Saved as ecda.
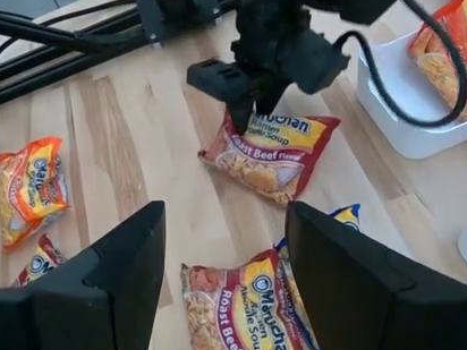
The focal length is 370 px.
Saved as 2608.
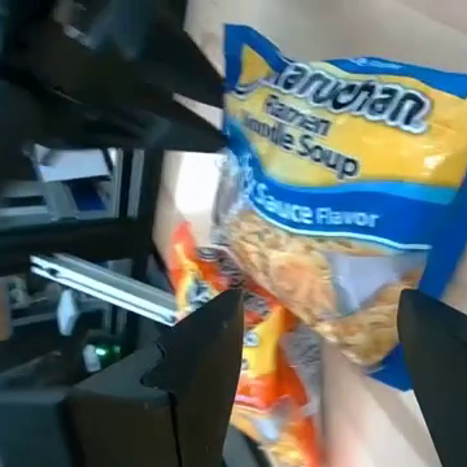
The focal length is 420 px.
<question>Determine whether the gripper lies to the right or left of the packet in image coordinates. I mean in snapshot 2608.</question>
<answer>Left</answer>
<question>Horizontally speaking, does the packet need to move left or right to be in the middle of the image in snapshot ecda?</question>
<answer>Right</answer>
